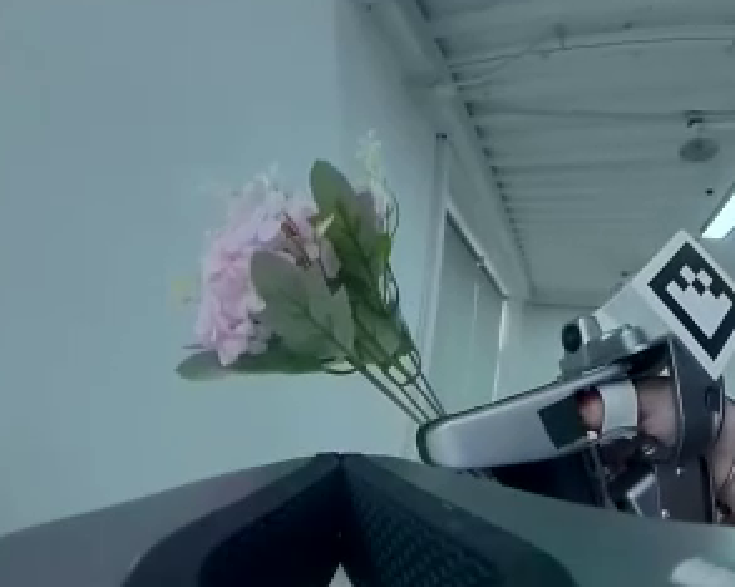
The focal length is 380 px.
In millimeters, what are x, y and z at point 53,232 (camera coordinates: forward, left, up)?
(449, 463, 89)

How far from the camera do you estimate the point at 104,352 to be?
528 millimetres

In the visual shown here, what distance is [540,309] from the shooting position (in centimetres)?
496.4

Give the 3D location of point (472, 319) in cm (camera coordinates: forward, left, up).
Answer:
(345.0, -97.3, -24.5)

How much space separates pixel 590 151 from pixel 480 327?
6.748 ft

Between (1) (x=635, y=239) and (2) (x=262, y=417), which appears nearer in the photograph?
(2) (x=262, y=417)

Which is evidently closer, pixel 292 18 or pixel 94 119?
pixel 94 119

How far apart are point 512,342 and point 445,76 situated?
4051mm

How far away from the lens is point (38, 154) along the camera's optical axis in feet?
1.358

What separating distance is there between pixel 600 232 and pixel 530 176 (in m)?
1.167

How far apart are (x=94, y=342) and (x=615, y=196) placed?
3203 mm

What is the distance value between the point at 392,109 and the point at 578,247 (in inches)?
117.17

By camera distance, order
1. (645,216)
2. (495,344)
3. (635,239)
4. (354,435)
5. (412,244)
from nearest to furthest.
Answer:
(354,435) < (412,244) < (645,216) < (635,239) < (495,344)

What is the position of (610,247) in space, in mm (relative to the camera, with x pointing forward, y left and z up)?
(3442, -2421, 443)

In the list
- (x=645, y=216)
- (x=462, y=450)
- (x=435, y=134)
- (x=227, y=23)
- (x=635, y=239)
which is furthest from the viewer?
(x=635, y=239)

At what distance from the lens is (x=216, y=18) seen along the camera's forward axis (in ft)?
2.191

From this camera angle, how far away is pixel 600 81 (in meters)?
1.584

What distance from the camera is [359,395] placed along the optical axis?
1.300 m

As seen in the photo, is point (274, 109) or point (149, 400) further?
point (274, 109)

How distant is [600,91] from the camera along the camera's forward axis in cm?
164.8

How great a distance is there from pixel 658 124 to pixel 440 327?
73.05 inches

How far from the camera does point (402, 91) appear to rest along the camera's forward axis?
60.17 inches

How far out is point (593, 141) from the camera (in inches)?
80.14
